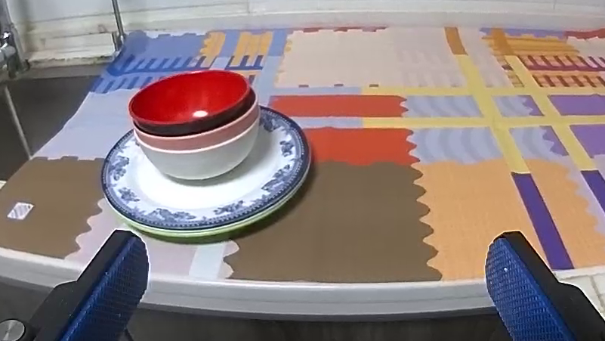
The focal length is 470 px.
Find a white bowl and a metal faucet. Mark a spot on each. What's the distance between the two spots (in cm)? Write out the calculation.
White bowl: pixel (202, 162), depth ~ 40.7 cm
Metal faucet: pixel (5, 57), depth ~ 74.8 cm
Difference in the image plane ~ 51.4 cm
Depth difference = 74.8 - 40.7 = 34.1 cm
Total distance = sqrt(difference in the image plane**2 + depth difference**2) = sqrt(51.4**2 + 34.1**2) = 61.7 cm
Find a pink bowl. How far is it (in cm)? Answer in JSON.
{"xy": [227, 131], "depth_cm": 40.2}
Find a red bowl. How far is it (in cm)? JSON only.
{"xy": [181, 104], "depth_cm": 47.1}
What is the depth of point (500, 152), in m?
0.488
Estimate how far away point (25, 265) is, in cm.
36.4
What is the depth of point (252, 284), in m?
0.348
